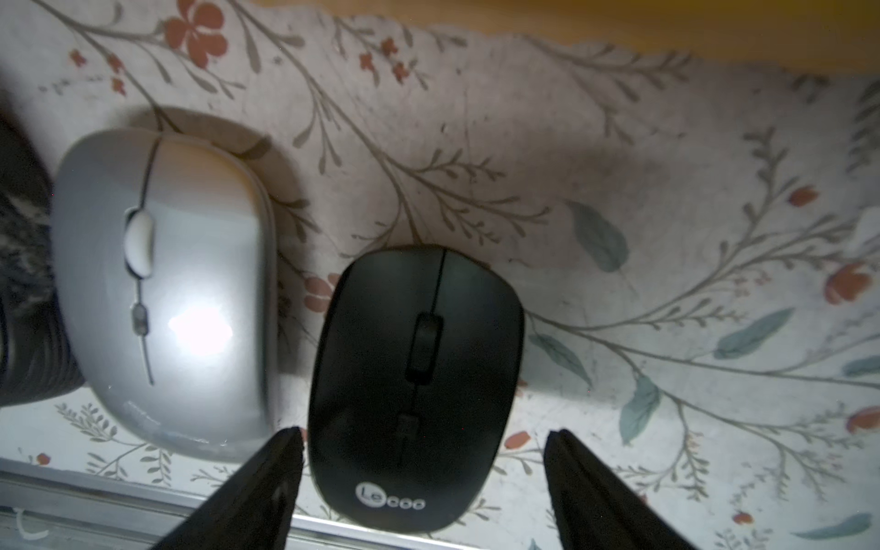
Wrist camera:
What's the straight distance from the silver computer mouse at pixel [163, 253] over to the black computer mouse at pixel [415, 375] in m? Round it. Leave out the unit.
0.07
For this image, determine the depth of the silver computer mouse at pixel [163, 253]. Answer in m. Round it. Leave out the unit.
0.08
